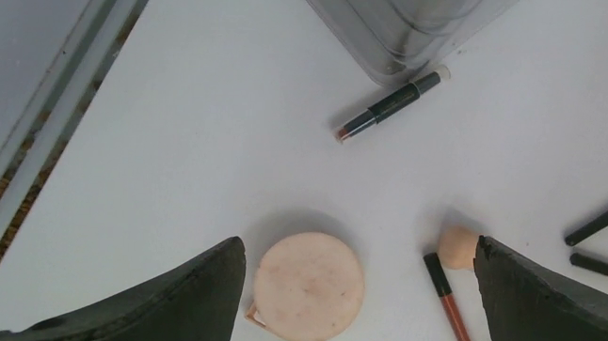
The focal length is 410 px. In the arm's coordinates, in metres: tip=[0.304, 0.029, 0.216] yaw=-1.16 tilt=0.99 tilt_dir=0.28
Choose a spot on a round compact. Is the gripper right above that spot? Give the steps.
Round compact: at (310, 274)
Going straight down, the gripper lands at: (317, 241)
Error right in the picture ≈ -0.006 m
Error up in the picture ≈ -0.027 m
Picture right, in the arm's axes = (cos(yaw), sin(yaw)) = (cos(-1.16), sin(-1.16)) = (0.399, -0.917)
Picture up, in the arm's axes = (-sin(yaw), cos(yaw)) = (0.917, 0.399)
Move = error right × picture right + error up × picture up = -0.006 × (0.399, -0.917) + (-0.027) × (0.917, 0.399) = (-0.027, -0.005) m
Target = tip + move = (0.304, 0.029) + (-0.027, -0.005) = (0.277, 0.024) m
Length of the move = √((-0.027)² + (-0.005)²) = 0.027 m
Lined up (within 0.02 m)? 0.027 ≥ 0.02, so no
